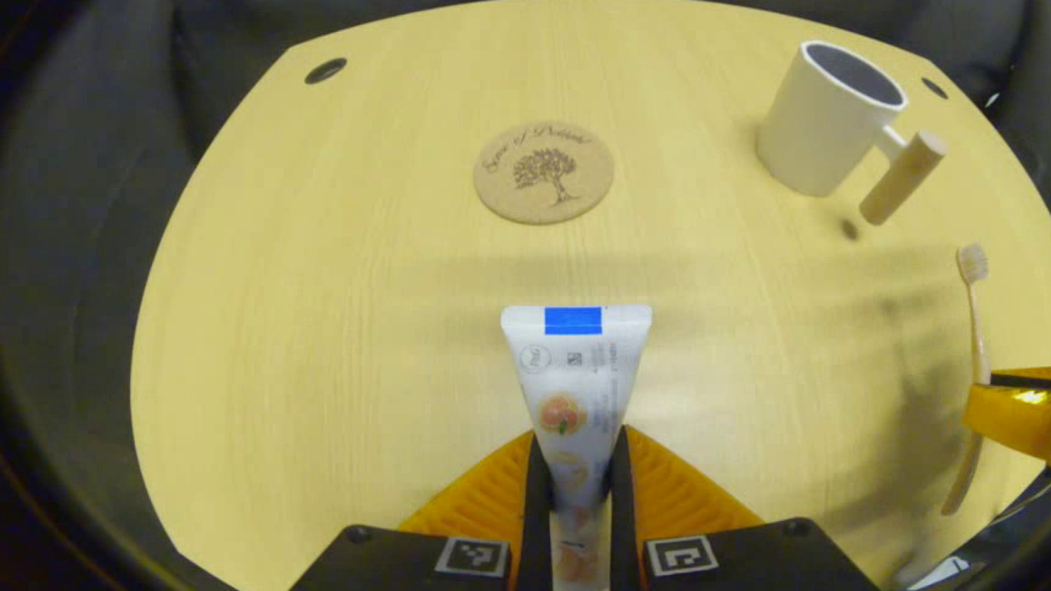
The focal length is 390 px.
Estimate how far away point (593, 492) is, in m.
0.11
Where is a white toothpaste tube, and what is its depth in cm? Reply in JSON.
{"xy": [575, 347], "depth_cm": 10.7}
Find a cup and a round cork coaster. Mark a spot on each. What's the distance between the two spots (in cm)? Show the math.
Cup: at (837, 105), depth ≈ 19.4 cm
Round cork coaster: at (543, 168), depth ≈ 28.0 cm
Gap across the image ≈ 19.8 cm
Depth gap = 28.0 - 19.4 = 8.6 cm
Straight-line distance = √(gap across the image² + depth gap²) = √(19.8² + 8.6²) = 21.6 cm
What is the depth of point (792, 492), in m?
0.17
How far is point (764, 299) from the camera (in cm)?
23.2
